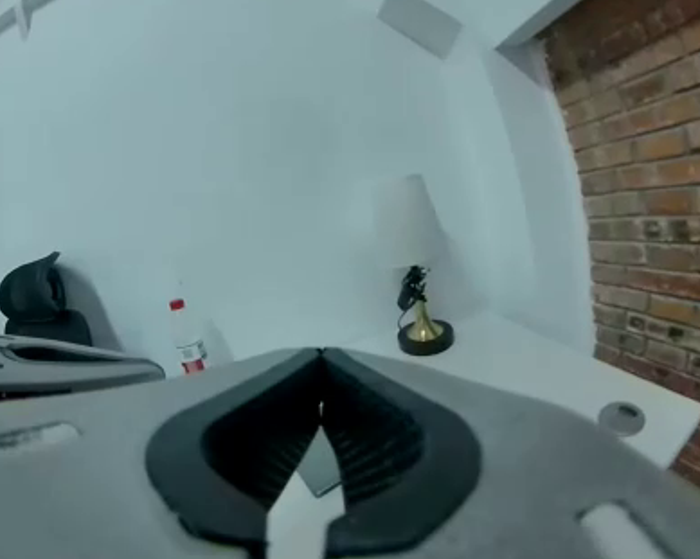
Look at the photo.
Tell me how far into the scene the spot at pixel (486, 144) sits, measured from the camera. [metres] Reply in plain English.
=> Looks like 0.639 m.
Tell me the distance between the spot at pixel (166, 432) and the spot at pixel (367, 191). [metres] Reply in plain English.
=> 0.680 m
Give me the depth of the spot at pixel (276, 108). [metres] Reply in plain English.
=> The spot at pixel (276, 108) sits about 0.587 m away.
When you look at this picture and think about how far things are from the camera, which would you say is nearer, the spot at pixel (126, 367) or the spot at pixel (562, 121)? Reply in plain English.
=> I'd say the spot at pixel (126, 367).
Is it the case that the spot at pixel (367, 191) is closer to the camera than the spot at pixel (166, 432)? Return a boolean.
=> False
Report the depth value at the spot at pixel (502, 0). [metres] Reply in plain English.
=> Around 0.388 m.
